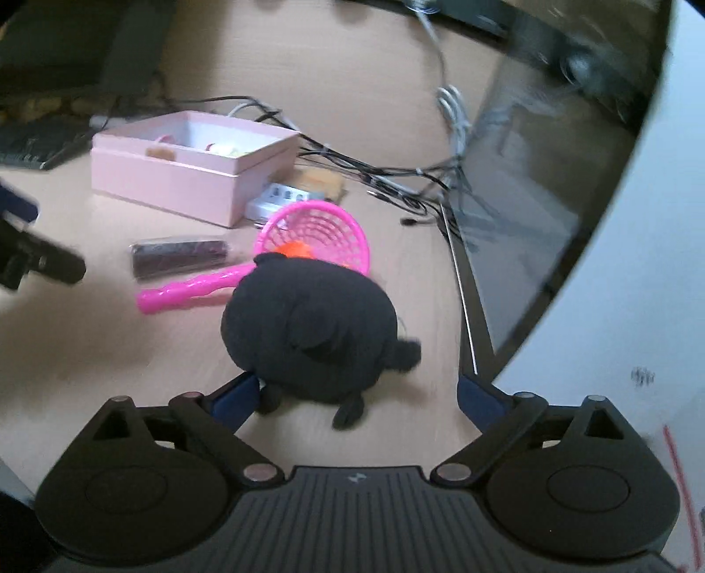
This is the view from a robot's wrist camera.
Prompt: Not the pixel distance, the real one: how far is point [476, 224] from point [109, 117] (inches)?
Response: Roughly 28 inches in a straight line.

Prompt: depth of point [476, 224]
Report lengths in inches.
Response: It's about 12 inches away.

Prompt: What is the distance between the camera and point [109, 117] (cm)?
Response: Close to 45 centimeters.

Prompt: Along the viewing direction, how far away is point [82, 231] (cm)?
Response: Somewhere near 22 centimeters.

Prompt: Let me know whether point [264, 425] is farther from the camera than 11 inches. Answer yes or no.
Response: No

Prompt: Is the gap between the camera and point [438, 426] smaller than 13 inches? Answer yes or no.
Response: Yes

